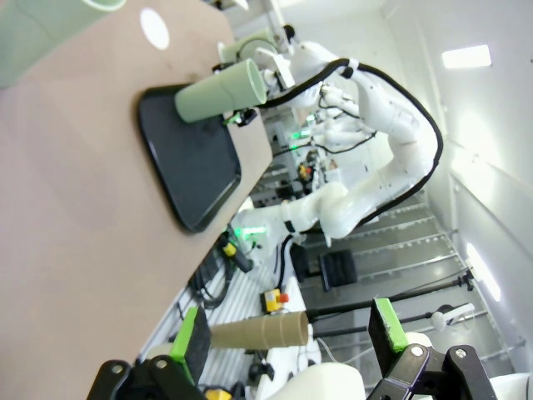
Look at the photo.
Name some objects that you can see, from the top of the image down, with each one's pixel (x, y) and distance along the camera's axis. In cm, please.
1. black tray: [197, 166]; 58.6 cm
2. brown cardboard tube: [290, 329]; 67.3 cm

